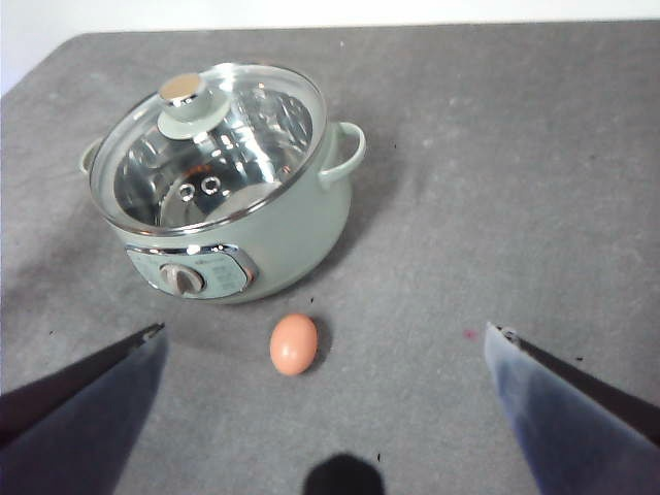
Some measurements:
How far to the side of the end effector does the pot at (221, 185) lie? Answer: 13.4 centimetres to the left.
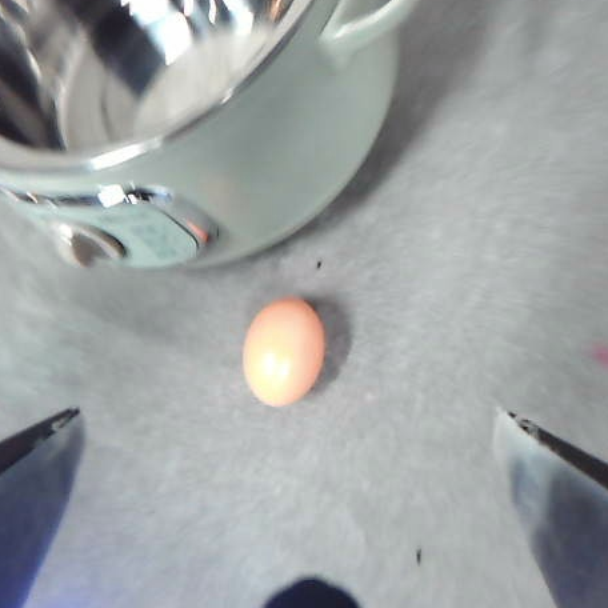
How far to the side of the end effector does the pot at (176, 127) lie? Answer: 5.1 centimetres to the left.
